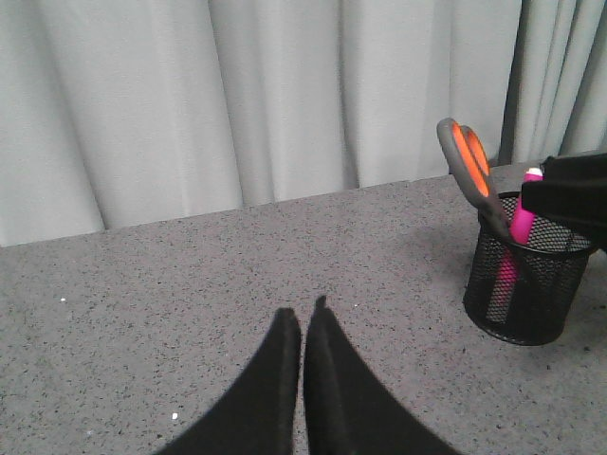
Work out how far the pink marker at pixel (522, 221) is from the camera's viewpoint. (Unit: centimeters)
38 cm
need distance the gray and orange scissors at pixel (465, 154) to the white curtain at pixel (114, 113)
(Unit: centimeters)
36 cm
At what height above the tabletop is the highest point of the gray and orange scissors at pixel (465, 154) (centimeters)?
16 cm
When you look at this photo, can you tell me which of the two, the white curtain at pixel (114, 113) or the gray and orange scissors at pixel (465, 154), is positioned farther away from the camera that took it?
the white curtain
